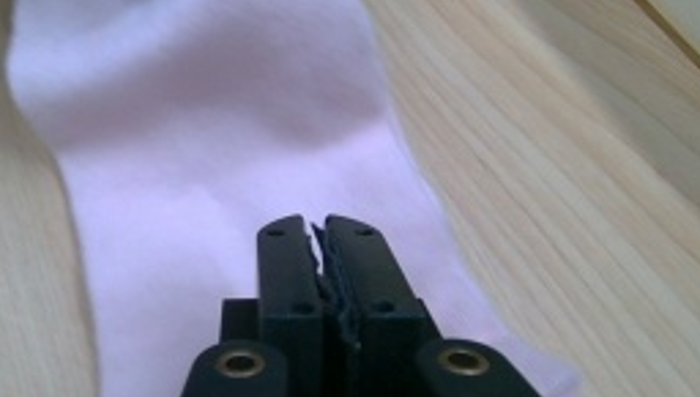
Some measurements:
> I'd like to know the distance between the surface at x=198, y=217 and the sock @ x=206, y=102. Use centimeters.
Approximately 2.5 centimeters
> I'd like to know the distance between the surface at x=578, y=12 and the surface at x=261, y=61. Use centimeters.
Approximately 13.2 centimeters
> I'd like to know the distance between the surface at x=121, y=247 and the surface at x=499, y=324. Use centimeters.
Approximately 8.6 centimeters
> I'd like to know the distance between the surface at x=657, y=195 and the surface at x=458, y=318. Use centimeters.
Approximately 7.6 centimeters
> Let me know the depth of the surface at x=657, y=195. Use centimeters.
Approximately 17.4 centimeters
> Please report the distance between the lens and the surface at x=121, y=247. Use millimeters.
Approximately 122 millimeters
